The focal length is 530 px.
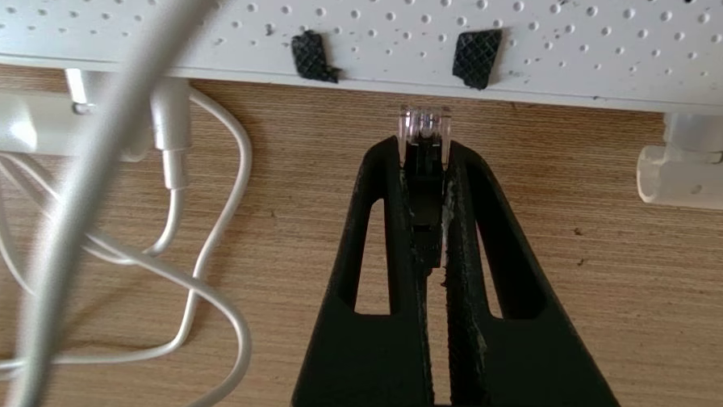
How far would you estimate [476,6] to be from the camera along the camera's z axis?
0.315 ft

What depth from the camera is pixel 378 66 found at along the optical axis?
0.10 meters

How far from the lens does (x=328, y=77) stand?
105mm

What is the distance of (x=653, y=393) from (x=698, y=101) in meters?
0.12

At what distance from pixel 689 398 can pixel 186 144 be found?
183 mm

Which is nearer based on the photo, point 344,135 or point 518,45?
point 518,45

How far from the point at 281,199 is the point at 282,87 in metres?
0.04

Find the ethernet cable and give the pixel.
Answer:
(425, 161)

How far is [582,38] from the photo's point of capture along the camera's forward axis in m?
0.10

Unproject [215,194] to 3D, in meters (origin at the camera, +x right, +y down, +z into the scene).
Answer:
(-0.044, -0.003, 0.161)

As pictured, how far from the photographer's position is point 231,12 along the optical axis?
0.333 ft

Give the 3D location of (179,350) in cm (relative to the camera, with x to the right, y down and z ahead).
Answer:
(-6.7, 5.4, 19.7)

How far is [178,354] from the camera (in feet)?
0.65

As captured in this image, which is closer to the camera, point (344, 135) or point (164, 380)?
point (344, 135)

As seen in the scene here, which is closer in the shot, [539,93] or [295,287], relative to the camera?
[539,93]

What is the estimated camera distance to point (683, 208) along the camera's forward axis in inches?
5.94

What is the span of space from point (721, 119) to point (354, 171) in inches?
3.57

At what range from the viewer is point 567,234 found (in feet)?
0.52
